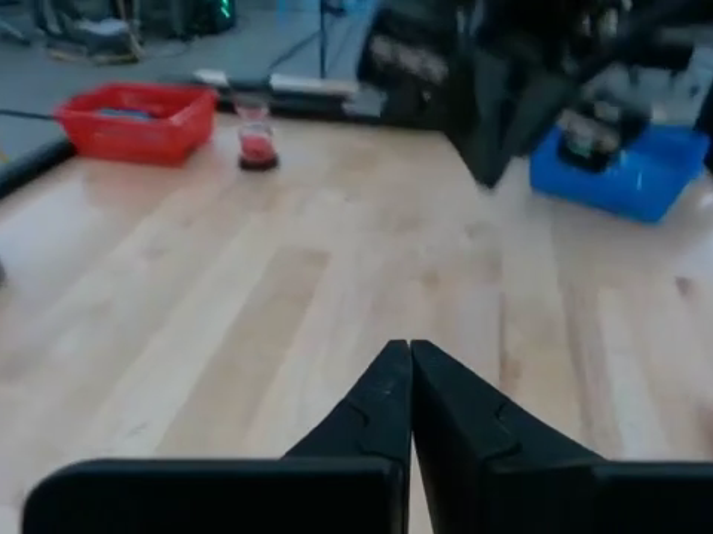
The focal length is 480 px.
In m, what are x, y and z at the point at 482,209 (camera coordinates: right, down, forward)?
(0.123, -0.056, 0.473)

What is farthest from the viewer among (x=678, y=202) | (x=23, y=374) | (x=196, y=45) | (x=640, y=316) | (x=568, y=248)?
(x=196, y=45)

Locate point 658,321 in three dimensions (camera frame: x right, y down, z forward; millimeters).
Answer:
(222, 40, 348)

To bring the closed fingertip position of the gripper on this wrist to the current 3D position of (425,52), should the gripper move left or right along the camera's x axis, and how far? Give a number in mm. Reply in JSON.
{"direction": "right", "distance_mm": 31}

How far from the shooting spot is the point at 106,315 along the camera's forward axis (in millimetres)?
351

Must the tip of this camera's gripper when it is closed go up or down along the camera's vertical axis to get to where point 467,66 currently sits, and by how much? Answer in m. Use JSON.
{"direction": "up", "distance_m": 0.137}

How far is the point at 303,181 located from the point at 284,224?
0.280 feet

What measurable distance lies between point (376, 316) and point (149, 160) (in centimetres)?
34.9

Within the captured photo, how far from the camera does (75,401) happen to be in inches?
11.40

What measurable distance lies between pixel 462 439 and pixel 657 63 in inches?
38.96

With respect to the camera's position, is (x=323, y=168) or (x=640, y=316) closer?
(x=640, y=316)

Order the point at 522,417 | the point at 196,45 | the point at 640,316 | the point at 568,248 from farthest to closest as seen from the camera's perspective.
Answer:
1. the point at 196,45
2. the point at 568,248
3. the point at 640,316
4. the point at 522,417

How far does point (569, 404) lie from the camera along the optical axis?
290mm

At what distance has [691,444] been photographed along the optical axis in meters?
0.268

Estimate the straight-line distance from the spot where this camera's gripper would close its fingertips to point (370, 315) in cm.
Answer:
24.4

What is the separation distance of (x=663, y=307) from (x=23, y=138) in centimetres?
303.4

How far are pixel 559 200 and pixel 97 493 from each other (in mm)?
511

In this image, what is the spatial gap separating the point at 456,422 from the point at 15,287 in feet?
1.365

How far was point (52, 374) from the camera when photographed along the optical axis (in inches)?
12.06

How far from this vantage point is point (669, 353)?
0.323 meters

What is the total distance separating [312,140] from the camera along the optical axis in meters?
0.600

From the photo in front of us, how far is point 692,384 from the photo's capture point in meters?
0.302

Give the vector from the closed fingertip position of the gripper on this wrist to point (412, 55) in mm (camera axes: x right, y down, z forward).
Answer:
(23, -149, 185)

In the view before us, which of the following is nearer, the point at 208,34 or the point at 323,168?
the point at 323,168

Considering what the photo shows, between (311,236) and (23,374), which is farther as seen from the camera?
(311,236)

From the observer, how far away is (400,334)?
0.337 m

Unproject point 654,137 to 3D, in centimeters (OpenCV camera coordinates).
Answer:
(31.3, -13.6, 50.0)
